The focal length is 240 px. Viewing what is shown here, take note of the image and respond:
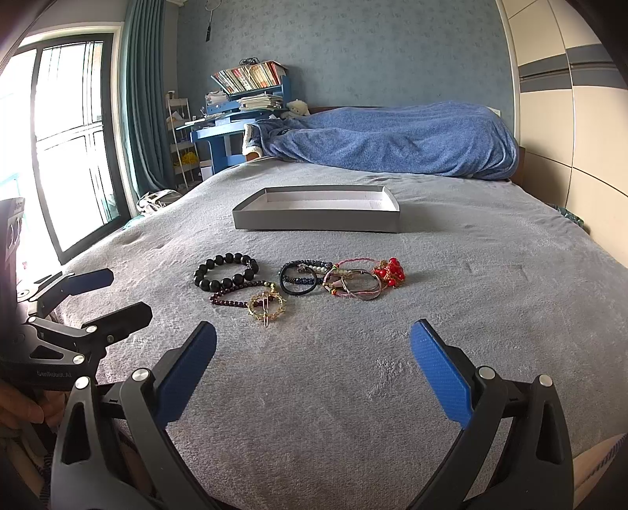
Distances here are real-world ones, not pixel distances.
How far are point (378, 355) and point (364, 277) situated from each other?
119 millimetres

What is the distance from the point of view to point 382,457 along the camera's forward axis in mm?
105

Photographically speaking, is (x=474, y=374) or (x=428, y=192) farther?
(x=428, y=192)

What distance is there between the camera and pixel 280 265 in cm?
31.7

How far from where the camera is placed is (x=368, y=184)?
696 mm

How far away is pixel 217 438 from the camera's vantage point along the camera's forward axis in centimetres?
11.8

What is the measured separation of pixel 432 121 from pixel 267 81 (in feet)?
4.315

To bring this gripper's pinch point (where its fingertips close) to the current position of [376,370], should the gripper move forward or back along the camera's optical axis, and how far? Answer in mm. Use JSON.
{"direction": "forward", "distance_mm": 36}

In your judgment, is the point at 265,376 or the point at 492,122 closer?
the point at 265,376

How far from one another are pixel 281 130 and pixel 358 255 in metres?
1.151

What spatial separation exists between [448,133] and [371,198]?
0.731m

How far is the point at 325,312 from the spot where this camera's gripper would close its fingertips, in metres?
0.105

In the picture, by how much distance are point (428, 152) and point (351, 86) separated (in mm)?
1073

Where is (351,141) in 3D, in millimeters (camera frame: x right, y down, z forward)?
(197, -561, 1056)

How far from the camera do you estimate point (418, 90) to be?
1.379 meters

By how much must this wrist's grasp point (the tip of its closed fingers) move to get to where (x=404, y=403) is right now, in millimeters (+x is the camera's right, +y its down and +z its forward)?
(64, 65, 7)

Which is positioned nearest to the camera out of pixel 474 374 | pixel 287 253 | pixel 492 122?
pixel 474 374

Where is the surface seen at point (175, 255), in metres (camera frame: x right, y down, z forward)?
(-0.227, -0.003, 0.359)

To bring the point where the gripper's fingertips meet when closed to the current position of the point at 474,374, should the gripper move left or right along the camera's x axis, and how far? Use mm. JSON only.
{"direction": "right", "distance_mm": 56}

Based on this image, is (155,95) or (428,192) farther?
(155,95)

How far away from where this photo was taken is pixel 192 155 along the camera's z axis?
206.7cm

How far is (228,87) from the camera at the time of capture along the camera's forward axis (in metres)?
1.563

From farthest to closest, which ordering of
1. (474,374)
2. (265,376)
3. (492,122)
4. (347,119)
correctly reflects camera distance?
1. (347,119)
2. (492,122)
3. (265,376)
4. (474,374)

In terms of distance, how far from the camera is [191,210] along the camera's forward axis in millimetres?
566

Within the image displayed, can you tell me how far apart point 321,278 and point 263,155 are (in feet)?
3.580

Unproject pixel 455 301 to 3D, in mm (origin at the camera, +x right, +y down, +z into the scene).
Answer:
(154, 47, 223)

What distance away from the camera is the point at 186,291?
273mm
